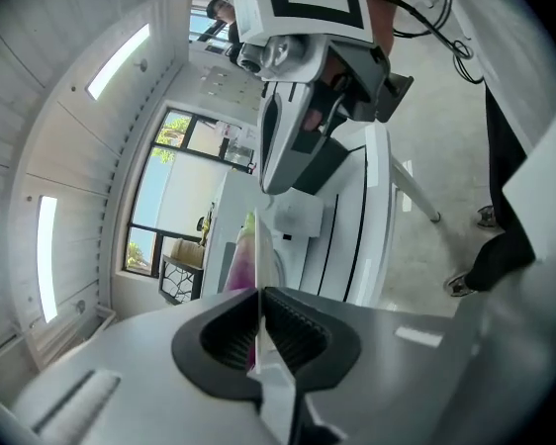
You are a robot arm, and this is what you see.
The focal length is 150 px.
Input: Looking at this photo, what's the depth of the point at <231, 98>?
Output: around 217.0 cm
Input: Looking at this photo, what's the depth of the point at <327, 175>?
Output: around 36.8 cm
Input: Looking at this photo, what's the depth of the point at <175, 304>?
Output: around 28.9 cm
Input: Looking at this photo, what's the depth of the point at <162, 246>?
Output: around 225.4 cm
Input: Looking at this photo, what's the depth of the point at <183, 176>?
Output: around 241.7 cm
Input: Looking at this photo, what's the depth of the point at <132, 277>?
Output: around 179.9 cm
